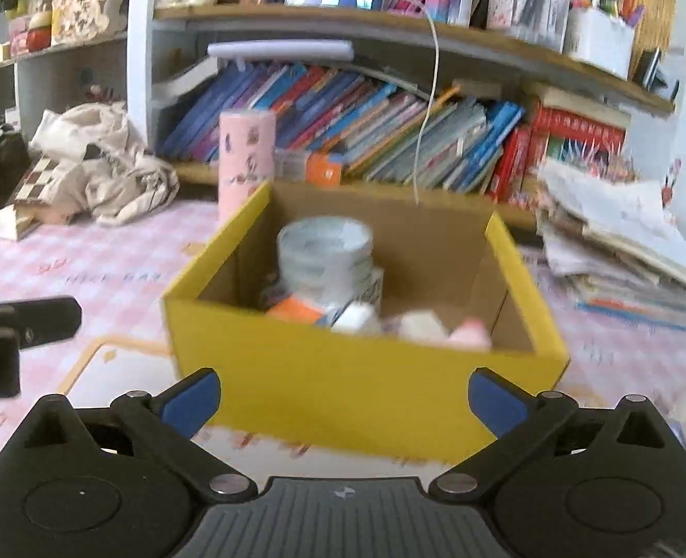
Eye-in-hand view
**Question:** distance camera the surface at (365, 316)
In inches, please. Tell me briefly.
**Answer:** The camera sees the surface at (365, 316) at a depth of 12.6 in.

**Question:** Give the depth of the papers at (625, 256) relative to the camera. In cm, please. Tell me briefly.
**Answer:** From where the picture was taken, the papers at (625, 256) is about 43.9 cm away.

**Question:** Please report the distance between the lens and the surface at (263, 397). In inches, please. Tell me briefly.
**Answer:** The depth of the surface at (263, 397) is 9.6 in.

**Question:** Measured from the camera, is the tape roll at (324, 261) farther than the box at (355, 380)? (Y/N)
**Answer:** Y

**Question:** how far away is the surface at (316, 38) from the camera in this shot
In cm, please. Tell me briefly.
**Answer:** The camera is separated from the surface at (316, 38) by 61.6 cm.

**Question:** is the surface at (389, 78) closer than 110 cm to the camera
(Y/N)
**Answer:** Y

